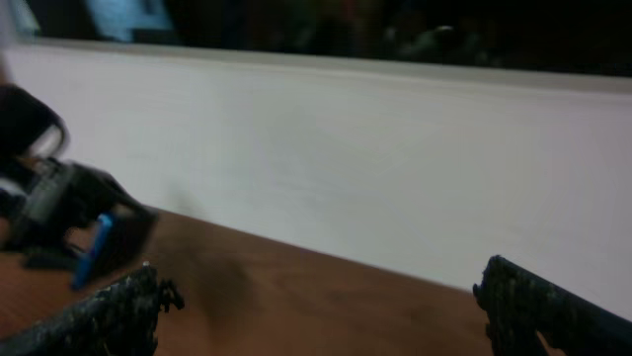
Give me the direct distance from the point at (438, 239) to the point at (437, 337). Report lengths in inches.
They're about 6.4 in apart.
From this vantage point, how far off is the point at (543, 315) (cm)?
That's 6.9 cm.
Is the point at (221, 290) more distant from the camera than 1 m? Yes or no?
no
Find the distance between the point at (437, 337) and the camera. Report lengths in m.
It's roughly 0.491 m from the lens.
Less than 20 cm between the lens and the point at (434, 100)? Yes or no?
no
